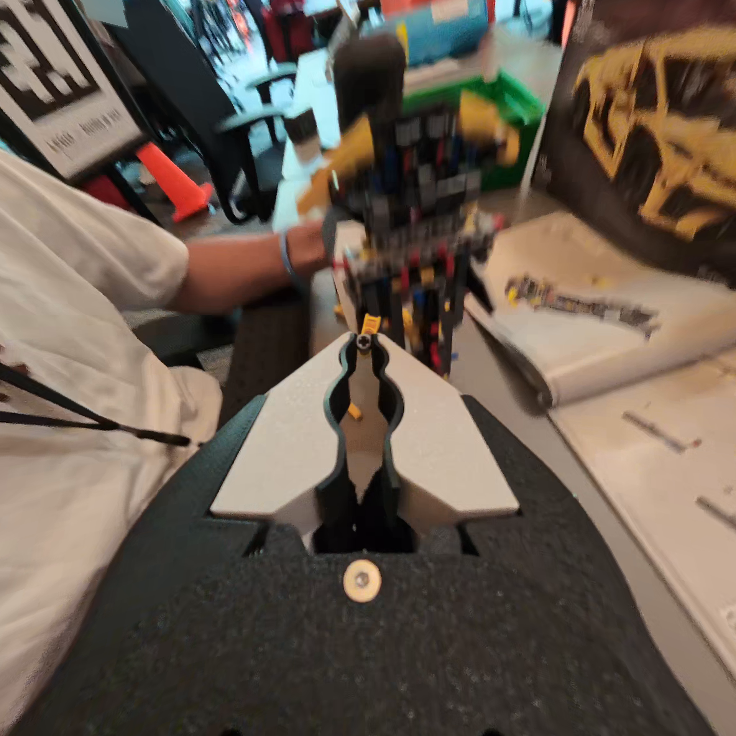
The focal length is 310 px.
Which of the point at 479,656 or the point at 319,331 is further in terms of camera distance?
the point at 319,331

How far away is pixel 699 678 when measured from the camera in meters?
0.185

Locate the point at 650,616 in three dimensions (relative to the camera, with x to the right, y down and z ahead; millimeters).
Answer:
(186, 164, 204)

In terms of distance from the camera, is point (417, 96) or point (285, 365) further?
point (417, 96)

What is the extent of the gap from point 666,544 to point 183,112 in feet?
4.959

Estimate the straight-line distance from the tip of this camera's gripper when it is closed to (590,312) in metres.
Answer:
0.285

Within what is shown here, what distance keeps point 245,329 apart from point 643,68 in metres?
0.516

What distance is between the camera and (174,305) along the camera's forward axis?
0.447 metres

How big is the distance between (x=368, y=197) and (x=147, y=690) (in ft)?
0.553

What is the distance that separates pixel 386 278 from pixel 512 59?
1112mm

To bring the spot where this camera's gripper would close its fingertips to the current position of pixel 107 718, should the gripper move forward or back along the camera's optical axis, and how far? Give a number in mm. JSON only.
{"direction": "back", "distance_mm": 115}

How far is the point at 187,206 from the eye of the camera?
222.6 centimetres

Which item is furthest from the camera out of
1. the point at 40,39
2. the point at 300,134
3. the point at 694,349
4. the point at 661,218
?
the point at 300,134

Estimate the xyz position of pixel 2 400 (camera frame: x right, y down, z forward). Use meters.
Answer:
(-0.280, 0.025, 0.237)

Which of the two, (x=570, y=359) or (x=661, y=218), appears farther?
(x=661, y=218)

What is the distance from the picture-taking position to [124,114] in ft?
1.935

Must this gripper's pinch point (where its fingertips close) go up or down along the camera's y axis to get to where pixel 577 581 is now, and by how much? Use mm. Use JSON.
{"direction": "down", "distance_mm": 52}

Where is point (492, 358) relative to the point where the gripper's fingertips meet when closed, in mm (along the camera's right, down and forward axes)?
(138, 5, 187)

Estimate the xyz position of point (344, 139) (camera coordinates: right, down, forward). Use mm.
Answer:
(-11, -103, 139)

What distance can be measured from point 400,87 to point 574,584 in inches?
10.42

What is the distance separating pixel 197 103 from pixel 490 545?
1.580 meters

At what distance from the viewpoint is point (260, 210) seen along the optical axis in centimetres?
122.3

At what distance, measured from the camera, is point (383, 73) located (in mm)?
190

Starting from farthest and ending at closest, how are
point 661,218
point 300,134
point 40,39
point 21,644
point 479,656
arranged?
1. point 300,134
2. point 40,39
3. point 661,218
4. point 21,644
5. point 479,656

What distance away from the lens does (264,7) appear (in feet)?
7.649

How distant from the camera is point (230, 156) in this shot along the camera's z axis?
47.91 inches

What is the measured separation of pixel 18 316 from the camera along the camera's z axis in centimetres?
25.1
